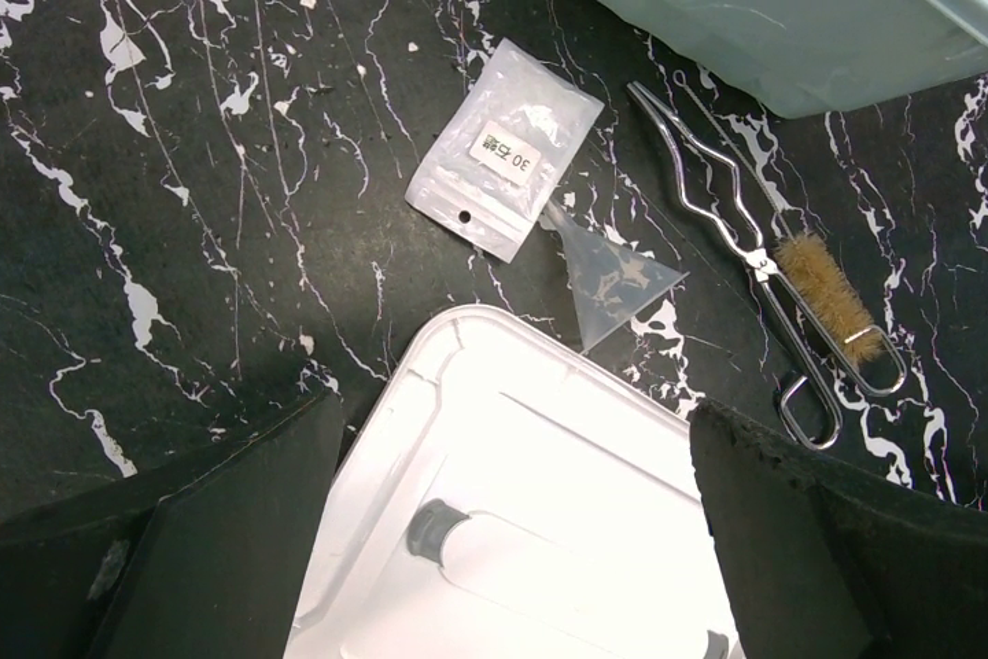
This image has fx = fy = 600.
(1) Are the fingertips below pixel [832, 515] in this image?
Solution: no
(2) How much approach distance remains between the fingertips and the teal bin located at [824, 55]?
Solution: 17.3 cm
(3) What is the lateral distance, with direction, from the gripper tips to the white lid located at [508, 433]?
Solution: left 0.4 cm
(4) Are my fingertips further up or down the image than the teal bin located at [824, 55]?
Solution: down
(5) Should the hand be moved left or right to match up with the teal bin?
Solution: right
